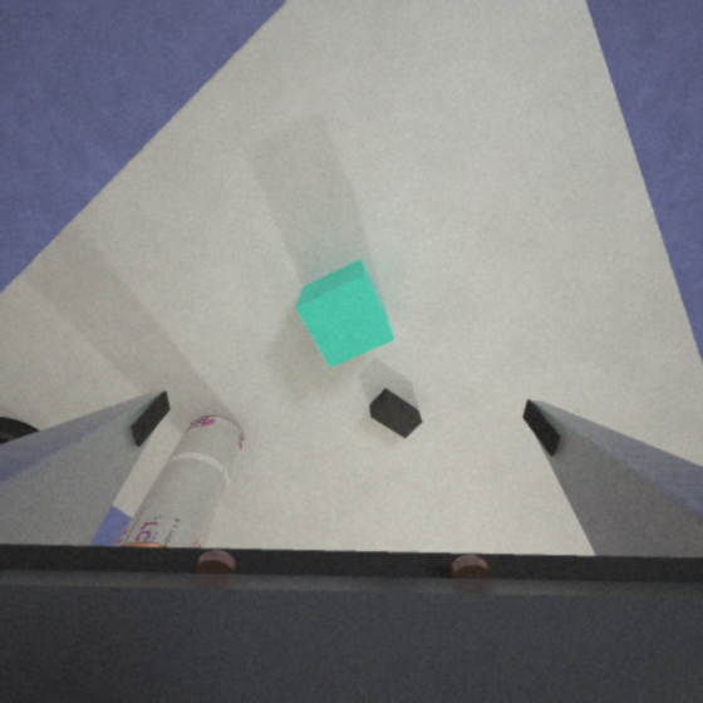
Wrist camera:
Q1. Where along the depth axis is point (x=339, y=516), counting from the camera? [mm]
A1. 394 mm.

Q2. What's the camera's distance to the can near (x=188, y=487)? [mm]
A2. 253 mm.

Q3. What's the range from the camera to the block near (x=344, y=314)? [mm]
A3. 236 mm.

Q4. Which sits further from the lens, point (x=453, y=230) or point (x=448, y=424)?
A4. Point (x=448, y=424).

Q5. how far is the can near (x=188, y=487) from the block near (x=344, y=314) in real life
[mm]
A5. 165 mm.

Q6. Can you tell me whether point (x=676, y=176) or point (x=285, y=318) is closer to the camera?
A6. Point (x=285, y=318).

